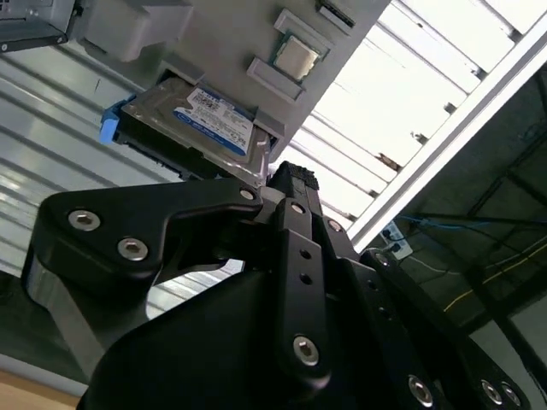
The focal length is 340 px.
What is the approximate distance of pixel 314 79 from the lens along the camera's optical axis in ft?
1.073

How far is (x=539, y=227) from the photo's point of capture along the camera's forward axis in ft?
4.470

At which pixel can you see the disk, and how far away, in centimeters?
(205, 120), 25.7 centimeters

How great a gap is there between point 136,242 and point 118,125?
0.504 feet

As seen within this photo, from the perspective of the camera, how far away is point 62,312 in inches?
2.75

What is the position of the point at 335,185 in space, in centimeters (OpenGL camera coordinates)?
(7.4, 2.1, -39.5)

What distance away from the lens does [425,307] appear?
10.1cm

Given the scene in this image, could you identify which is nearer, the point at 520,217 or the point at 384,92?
the point at 384,92

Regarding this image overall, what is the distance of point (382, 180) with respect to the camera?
39.0 centimetres

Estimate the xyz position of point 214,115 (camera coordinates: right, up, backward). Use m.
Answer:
(-0.047, 0.071, -0.275)

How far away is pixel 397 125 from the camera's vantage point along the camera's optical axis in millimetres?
358

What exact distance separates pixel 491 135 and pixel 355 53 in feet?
3.712

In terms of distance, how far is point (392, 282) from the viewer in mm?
107

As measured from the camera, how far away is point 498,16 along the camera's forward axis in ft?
1.000

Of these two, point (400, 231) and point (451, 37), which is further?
point (400, 231)

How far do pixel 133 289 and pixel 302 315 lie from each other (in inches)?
1.39

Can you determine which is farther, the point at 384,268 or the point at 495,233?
the point at 495,233
